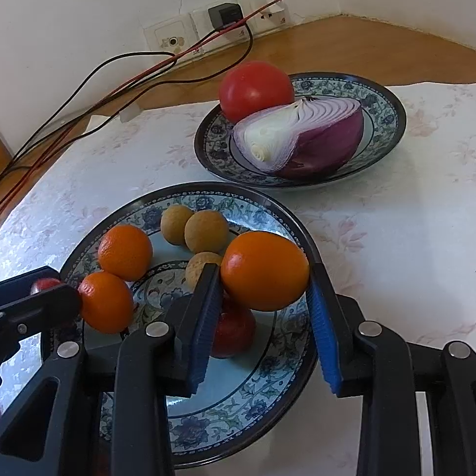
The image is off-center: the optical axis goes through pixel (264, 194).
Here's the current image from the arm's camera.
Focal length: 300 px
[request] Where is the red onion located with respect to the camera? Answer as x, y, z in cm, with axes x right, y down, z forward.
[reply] [2.2, -3.0, 15.7]
